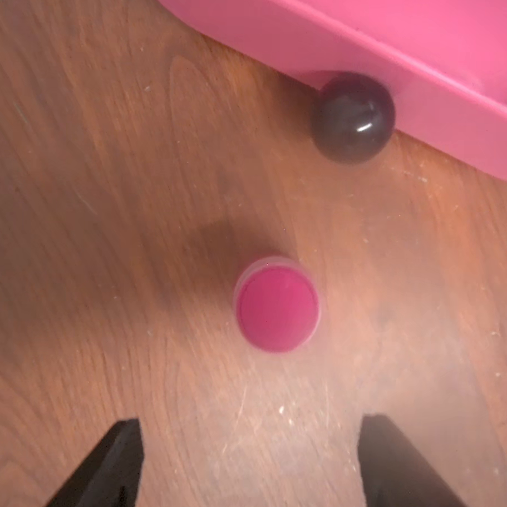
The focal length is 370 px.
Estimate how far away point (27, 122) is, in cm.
16.7
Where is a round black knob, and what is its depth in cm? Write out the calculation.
Pixel: (353, 120)
Endpoints: (315, 106), (392, 134)
Size in pixels = sqrt((392 - 315)**2 + (134 - 106)**2) = 82 px
Physical size ~ 2.9 cm
Depth = focal length * physical size / size in pixels = 370 * 2.9 / 82 = 13.1 cm
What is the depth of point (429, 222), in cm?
17.5
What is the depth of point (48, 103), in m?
0.167
